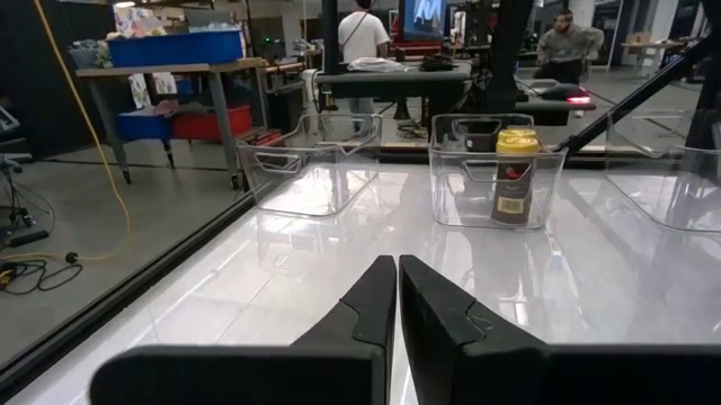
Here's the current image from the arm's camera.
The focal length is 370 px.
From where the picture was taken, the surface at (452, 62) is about 108.7 centimetres away.
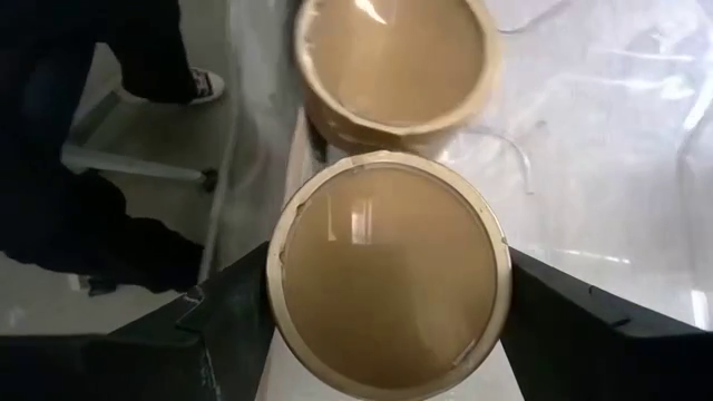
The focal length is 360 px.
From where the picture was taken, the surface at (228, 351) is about 6.9 centimetres away.
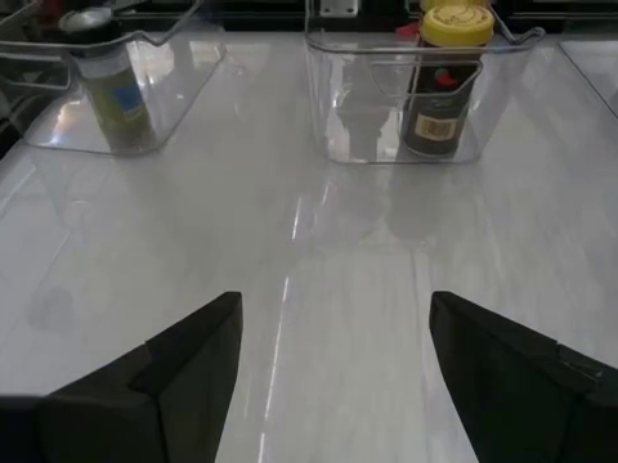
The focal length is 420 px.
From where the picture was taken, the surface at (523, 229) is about 31.4 centimetres away.
